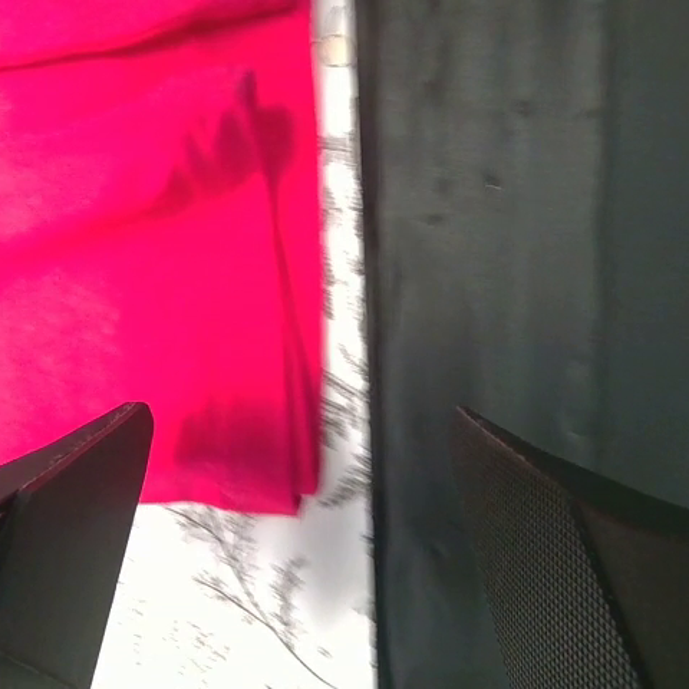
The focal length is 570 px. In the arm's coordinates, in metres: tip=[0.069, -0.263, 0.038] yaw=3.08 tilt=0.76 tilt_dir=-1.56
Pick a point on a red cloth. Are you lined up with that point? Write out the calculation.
Red cloth: at (86, 237)
Going straight down, the gripper lands at: (300, 400)
Gap right in the picture ~ -0.063 m
Gap up in the picture ~ 0.048 m
Picture right, in the arm's axes = (cos(yaw), sin(yaw)) = (cos(3.08), sin(3.08)) = (-0.998, 0.062)
Picture up, in the arm's axes = (-sin(yaw), cos(yaw)) = (-0.062, -0.998)
Move = gap right * picture right + gap up * picture up = -0.063 * (-0.998, 0.062) + 0.048 * (-0.062, -0.998) = (0.060, -0.052) m
Target = tip + move = (0.069, -0.263) + (0.060, -0.052) = (0.129, -0.315) m
Distance to move = sqrt(0.060**2 + (-0.052)**2) = 0.079 m
Lined up (within 0.02 m)? 0.079 >= 0.02, so no
